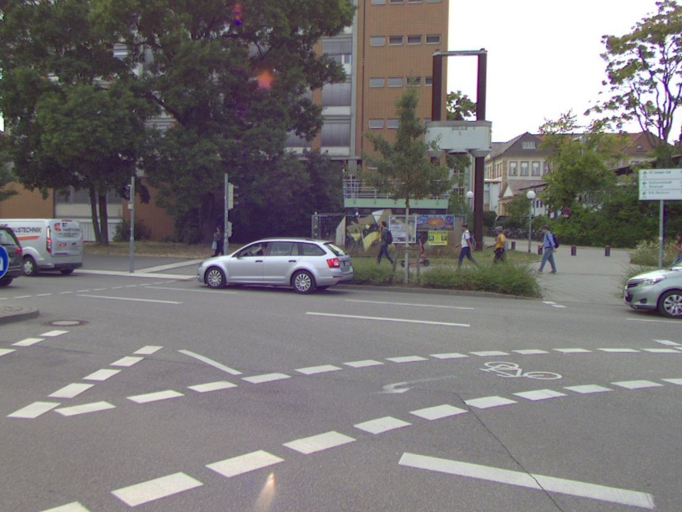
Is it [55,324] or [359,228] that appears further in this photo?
[359,228]

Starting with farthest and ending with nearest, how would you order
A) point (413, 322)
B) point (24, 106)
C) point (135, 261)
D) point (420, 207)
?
point (24, 106), point (420, 207), point (135, 261), point (413, 322)

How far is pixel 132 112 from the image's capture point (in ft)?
88.8

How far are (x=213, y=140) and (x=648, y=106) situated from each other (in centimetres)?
3557

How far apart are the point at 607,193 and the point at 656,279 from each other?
3796 centimetres

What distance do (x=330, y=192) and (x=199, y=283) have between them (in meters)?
19.1

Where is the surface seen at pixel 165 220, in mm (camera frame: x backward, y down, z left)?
(-43629, -2563, 13038)

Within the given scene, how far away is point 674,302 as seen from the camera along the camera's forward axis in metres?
14.3

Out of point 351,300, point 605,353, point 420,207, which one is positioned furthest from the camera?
point 420,207

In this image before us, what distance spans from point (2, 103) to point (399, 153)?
2143cm

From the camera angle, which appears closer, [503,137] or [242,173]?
[242,173]

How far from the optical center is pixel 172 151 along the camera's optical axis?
2815 cm

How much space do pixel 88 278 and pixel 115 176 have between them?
1058cm

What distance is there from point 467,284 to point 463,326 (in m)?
7.38

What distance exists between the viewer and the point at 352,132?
2207 inches

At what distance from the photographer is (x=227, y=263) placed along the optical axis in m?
17.0

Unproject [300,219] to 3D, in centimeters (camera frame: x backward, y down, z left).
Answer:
(-3603, -211, 247)

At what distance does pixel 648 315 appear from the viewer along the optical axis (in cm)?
1364

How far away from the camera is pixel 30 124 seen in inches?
1200

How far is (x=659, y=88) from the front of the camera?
157ft

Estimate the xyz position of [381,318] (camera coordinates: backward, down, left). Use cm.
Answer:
(-1143, 109, -71)

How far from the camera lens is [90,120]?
83.9 ft
